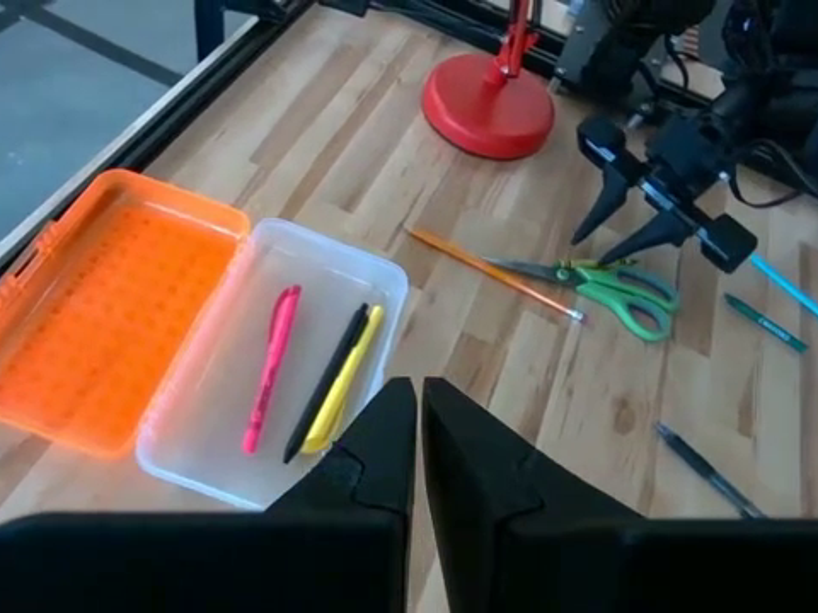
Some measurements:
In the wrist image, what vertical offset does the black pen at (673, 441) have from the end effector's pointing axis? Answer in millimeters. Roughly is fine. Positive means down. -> 203
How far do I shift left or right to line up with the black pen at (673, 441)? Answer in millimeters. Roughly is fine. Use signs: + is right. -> 240
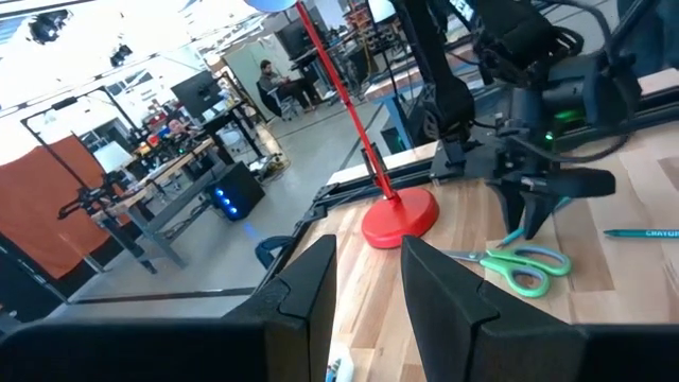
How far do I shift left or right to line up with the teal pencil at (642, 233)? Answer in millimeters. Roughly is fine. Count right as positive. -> 338
